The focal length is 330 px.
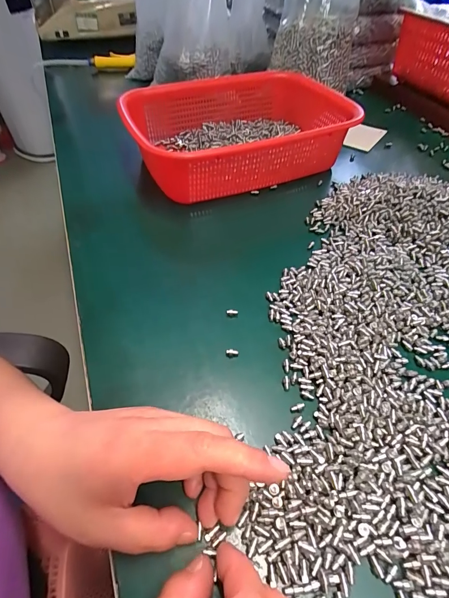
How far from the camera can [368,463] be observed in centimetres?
20.9

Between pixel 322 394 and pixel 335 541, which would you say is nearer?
pixel 335 541

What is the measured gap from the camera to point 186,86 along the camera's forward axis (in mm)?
482

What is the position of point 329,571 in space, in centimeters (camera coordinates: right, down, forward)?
(5.7, 14.8, 18.0)

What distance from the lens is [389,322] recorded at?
285 mm

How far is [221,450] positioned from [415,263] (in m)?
0.284

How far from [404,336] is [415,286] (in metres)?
0.062

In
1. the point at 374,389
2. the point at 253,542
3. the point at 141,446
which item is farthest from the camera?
the point at 374,389

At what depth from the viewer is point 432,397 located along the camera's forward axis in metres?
0.244

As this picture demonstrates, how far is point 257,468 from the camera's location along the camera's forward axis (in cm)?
16.0

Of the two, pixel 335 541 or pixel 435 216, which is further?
pixel 435 216

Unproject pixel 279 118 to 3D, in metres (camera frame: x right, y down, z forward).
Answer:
(0.087, -0.289, 0.530)

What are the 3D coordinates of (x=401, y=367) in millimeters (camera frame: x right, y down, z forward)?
(139, 54, 260)

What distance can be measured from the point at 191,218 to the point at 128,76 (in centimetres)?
55.2

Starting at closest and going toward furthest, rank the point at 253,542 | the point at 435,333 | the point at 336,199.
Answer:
the point at 253,542 → the point at 435,333 → the point at 336,199

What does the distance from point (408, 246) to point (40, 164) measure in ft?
8.472

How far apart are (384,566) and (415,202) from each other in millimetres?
341

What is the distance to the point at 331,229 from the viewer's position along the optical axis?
0.374 m

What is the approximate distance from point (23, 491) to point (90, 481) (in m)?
0.045

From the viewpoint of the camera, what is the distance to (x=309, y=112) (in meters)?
0.503

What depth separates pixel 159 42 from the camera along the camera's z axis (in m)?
0.643

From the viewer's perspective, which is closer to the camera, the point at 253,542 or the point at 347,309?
the point at 253,542

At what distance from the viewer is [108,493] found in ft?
0.532
